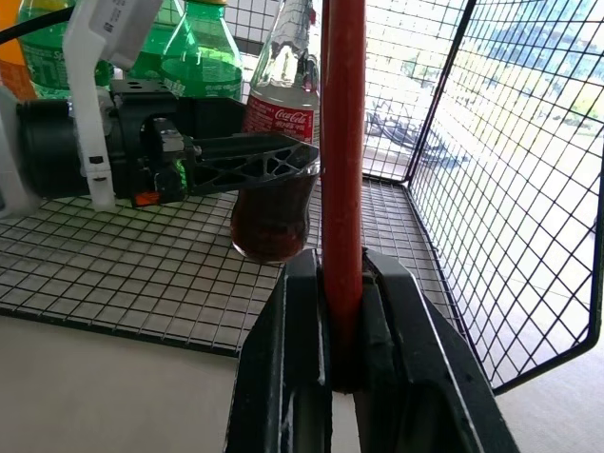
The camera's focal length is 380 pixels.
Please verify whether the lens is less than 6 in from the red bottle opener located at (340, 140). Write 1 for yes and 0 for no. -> 1
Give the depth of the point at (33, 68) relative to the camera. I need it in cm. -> 25.5 cm
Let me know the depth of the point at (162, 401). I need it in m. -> 0.164 m
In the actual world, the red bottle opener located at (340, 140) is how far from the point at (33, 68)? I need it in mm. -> 287 mm
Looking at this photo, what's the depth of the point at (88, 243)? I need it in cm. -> 23.8 cm
